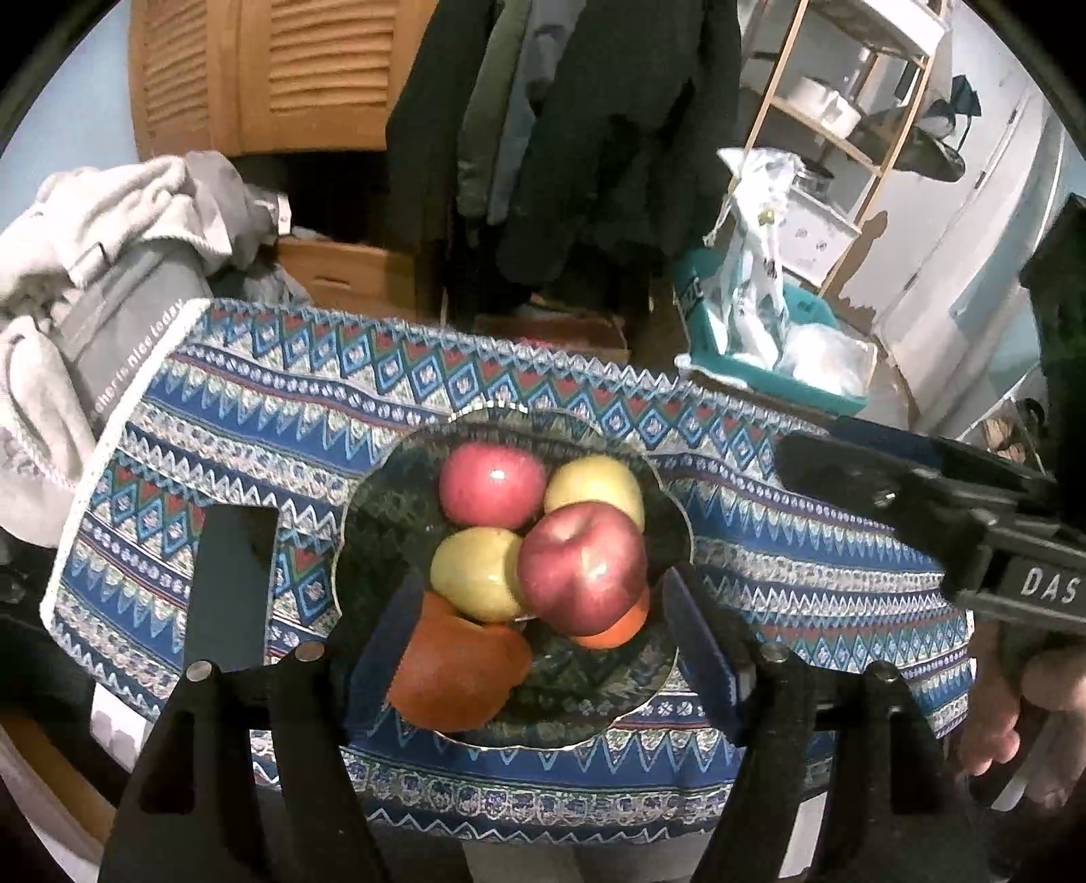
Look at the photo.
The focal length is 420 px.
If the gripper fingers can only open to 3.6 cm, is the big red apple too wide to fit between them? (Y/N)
Y.
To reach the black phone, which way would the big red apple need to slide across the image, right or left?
left
